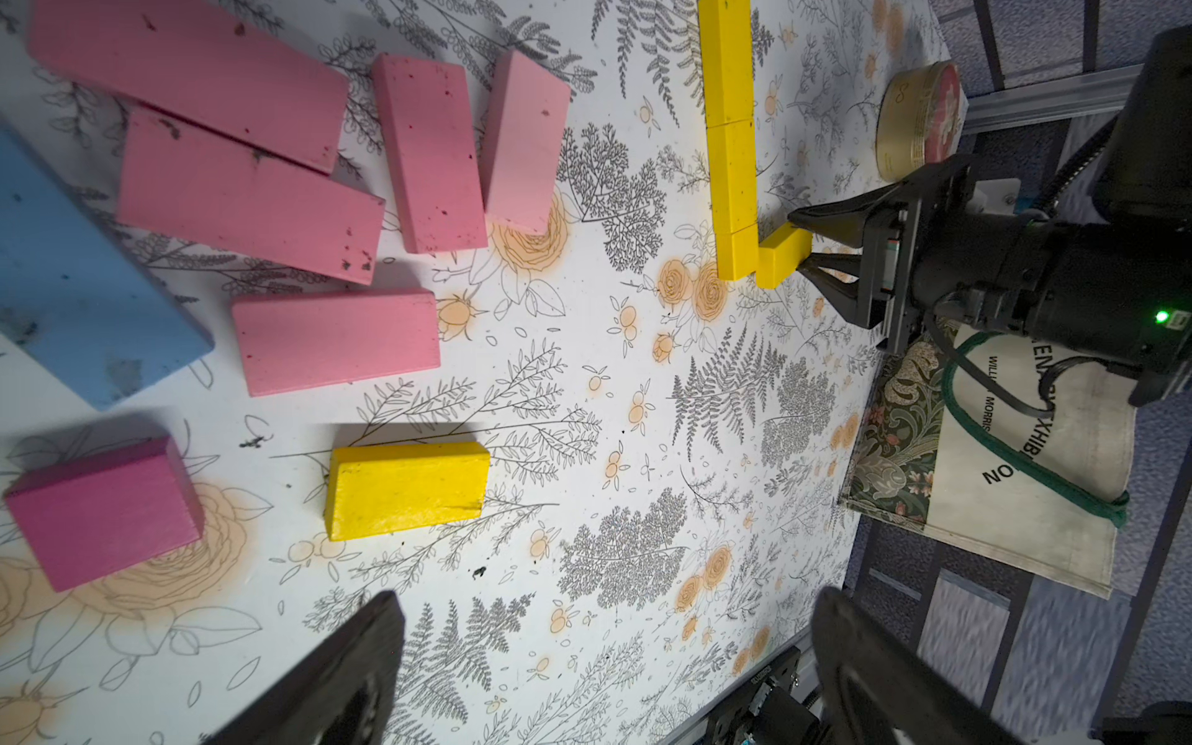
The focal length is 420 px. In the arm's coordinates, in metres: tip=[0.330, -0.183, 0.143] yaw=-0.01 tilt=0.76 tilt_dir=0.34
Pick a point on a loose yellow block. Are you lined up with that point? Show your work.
Loose yellow block: at (405, 490)
Going straight down, the gripper lands at: (428, 453)
Offset right in the image ~ -0.010 m
Offset up in the image ~ -0.012 m
Image right, in the arm's axes = (cos(yaw), sin(yaw)) = (cos(-0.01), sin(-0.01)) = (1.000, -0.010)
Image up, in the arm's axes = (-sin(yaw), cos(yaw)) = (0.010, 1.000)
Move = offset right * image right + offset up * image up = -0.010 * (1.000, -0.010) + (-0.012) * (0.010, 1.000) = (-0.010, -0.012) m
New position = tip + move = (0.330, -0.183) + (-0.010, -0.012) = (0.320, -0.195) m
Distance to move = sqrt((-0.010)**2 + (-0.012)**2) = 0.016 m
Lined up (within 0.02 m)? 0.016 < 0.02, so yes
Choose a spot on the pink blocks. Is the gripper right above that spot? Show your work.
Pink blocks: at (426, 155)
Going straight down, the gripper lands at: (428, 453)
Offset right in the image ~ 0.007 m
Offset up in the image ~ 0.107 m
Image right, in the arm's axes = (cos(yaw), sin(yaw)) = (cos(-0.01), sin(-0.01)) = (1.000, -0.010)
Image up, in the arm's axes = (-sin(yaw), cos(yaw)) = (0.010, 1.000)
Move = offset right * image right + offset up * image up = 0.007 * (1.000, -0.010) + 0.107 * (0.010, 1.000) = (0.008, 0.107) m
New position = tip + move = (0.330, -0.183) + (0.008, 0.107) = (0.338, -0.076) m
Distance to move = sqrt(0.008**2 + 0.107**2) = 0.107 m
Lined up (within 0.02 m)? 0.107 >= 0.02, so no
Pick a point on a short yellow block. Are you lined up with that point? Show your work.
Short yellow block: at (783, 257)
Going straight down, the gripper lands at: (428, 453)
Offset right in the image ~ 0.262 m
Offset up in the image ~ 0.076 m
Image right, in the arm's axes = (cos(yaw), sin(yaw)) = (cos(-0.01), sin(-0.01)) = (1.000, -0.010)
Image up, in the arm's axes = (-sin(yaw), cos(yaw)) = (0.010, 1.000)
Move = offset right * image right + offset up * image up = 0.262 * (1.000, -0.010) + 0.076 * (0.010, 1.000) = (0.263, 0.073) m
New position = tip + move = (0.330, -0.183) + (0.263, 0.073) = (0.593, -0.110) m
Distance to move = sqrt(0.263**2 + 0.073**2) = 0.273 m
Lined up (within 0.02 m)? 0.273 >= 0.02, so no
